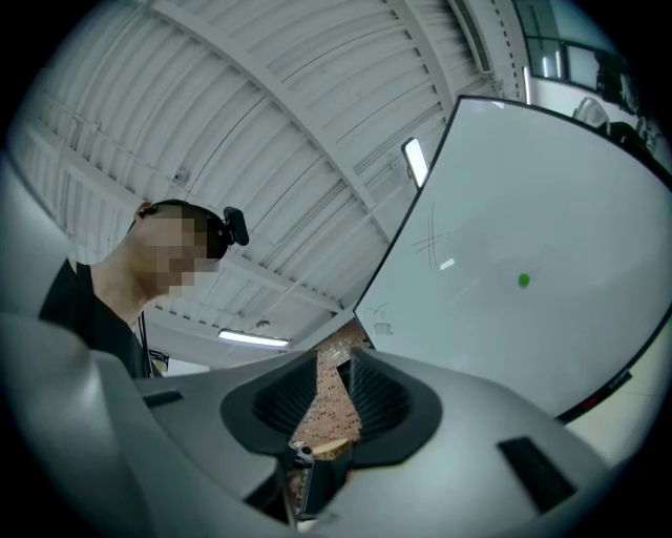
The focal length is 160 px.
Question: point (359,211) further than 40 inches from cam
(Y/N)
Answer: Y

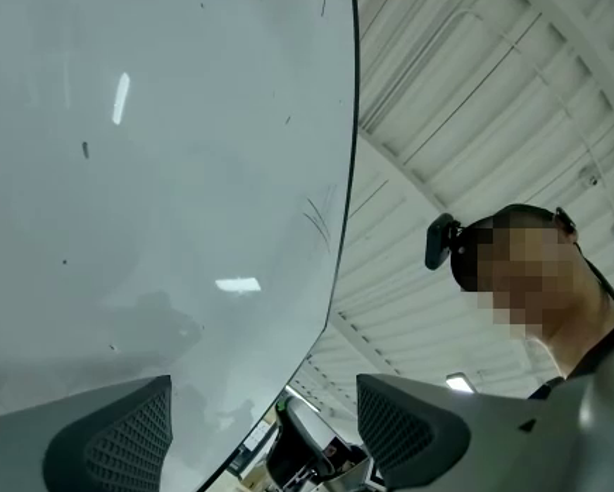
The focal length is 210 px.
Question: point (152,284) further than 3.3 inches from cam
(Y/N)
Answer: Y

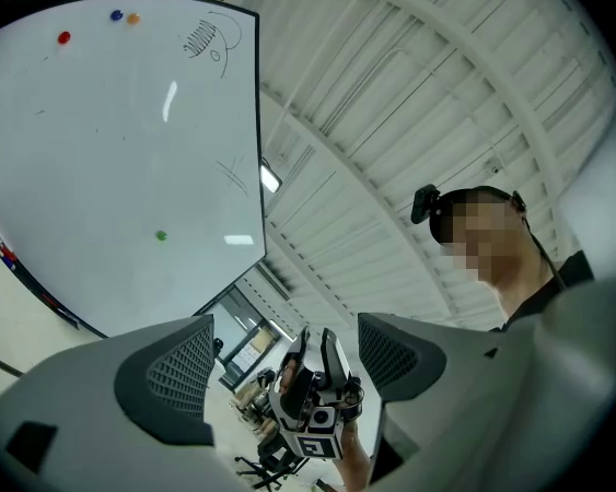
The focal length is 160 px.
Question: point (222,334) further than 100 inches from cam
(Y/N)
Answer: Y

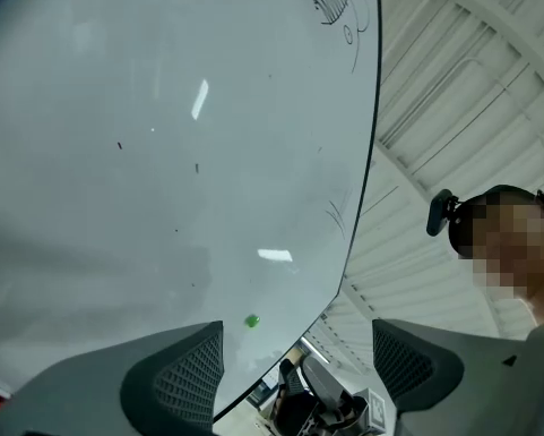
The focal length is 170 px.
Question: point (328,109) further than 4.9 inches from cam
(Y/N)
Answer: Y

